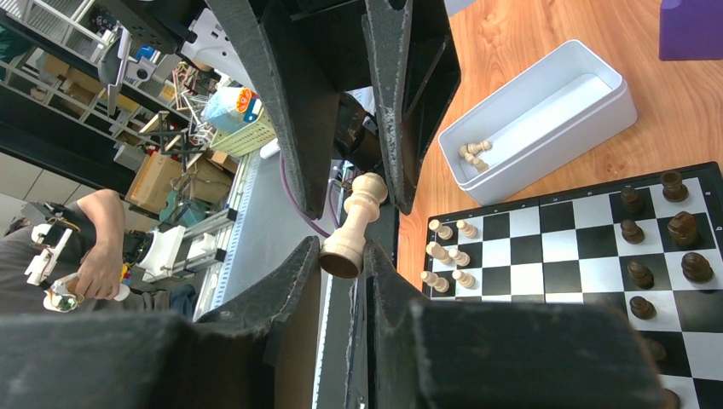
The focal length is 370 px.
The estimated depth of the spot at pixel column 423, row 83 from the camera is 0.155 meters.
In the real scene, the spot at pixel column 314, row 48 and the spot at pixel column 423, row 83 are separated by 0.059 meters, point to point.
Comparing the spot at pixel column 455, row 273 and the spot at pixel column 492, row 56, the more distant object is the spot at pixel column 492, row 56.
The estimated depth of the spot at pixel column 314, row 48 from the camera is 0.177 meters.
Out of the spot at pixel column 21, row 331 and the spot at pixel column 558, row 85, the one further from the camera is the spot at pixel column 558, row 85.
